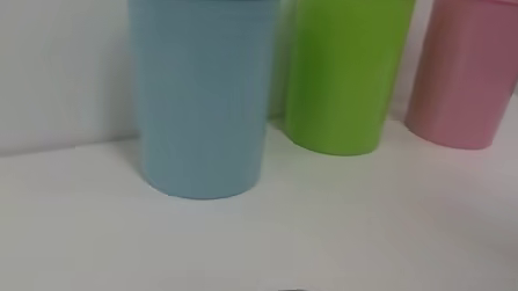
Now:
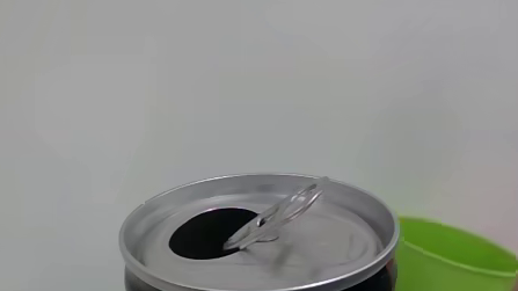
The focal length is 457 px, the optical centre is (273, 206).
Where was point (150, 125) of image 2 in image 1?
out of view
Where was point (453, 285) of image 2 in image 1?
[355, 8]
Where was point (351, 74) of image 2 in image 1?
out of view
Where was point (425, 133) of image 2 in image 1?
out of view
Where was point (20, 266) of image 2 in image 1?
out of view
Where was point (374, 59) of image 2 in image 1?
out of view
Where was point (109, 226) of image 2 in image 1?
out of view
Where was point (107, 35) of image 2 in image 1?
out of view
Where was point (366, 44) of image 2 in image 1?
out of view
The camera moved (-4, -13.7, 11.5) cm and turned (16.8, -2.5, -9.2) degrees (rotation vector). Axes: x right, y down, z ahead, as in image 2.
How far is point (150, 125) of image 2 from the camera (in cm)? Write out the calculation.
Same point in image 1: out of view, so can't triangulate
Depth by eye ≈ 45.0 cm
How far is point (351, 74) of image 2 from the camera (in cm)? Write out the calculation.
Same point in image 1: out of view, so can't triangulate
Depth by eye ≈ 51.3 cm
